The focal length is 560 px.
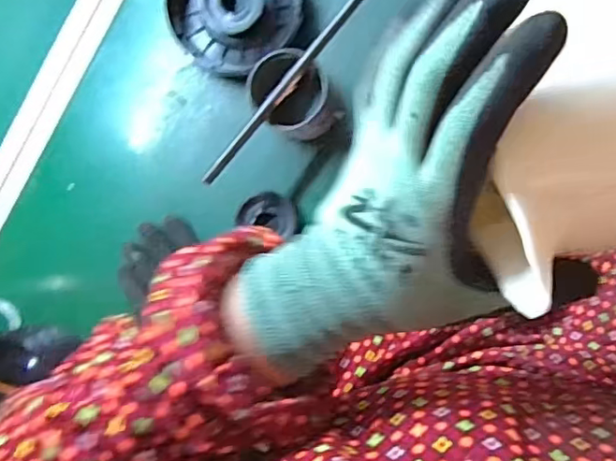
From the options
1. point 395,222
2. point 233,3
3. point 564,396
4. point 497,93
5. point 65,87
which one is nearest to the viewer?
point 497,93

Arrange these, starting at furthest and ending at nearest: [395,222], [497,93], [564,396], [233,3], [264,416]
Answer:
[233,3] > [564,396] > [264,416] > [395,222] > [497,93]

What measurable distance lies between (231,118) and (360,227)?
0.395 m

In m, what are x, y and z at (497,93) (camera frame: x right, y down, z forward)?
(0.068, -0.049, 0.193)

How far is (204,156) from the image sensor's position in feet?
2.028

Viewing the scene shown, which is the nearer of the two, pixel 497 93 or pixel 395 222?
pixel 497 93

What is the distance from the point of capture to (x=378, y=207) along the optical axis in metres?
0.246

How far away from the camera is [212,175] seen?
53.9cm

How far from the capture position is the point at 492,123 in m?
0.199

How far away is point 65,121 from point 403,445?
0.552m

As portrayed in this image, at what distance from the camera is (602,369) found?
38.6 centimetres

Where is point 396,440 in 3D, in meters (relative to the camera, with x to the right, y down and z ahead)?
(0.044, 0.104, 0.272)

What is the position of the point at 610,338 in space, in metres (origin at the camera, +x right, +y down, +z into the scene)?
(0.251, 0.090, 0.432)

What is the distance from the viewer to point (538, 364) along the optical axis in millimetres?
397

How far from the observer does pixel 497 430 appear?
0.842 ft

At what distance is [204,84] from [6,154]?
242mm

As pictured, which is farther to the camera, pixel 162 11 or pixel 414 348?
pixel 162 11

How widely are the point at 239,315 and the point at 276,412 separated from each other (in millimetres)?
50

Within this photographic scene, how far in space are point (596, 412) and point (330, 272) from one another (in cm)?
16.1

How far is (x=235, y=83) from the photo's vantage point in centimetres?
60.8

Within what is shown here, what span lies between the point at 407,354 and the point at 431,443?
0.179 metres

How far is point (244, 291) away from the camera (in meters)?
0.287

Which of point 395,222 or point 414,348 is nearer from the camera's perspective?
point 395,222
